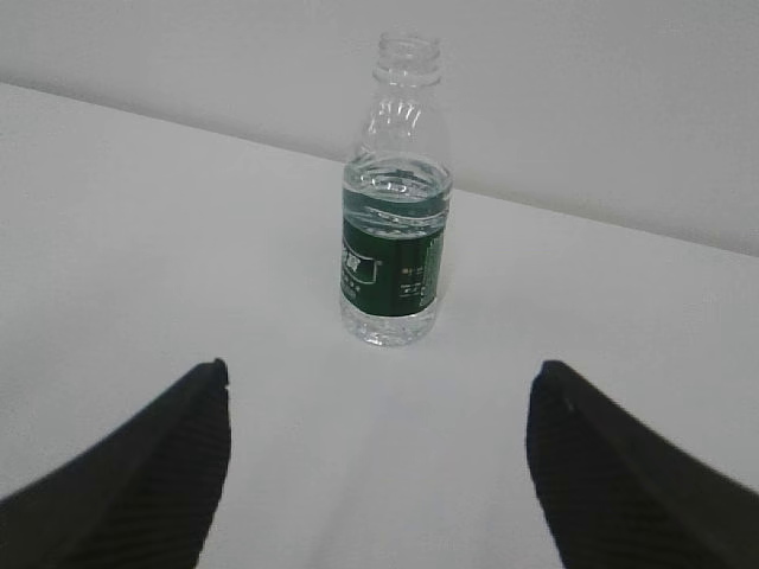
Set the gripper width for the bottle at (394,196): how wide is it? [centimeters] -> 5.9 centimeters
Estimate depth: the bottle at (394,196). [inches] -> 11.8 inches
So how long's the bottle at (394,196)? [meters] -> 0.173 meters
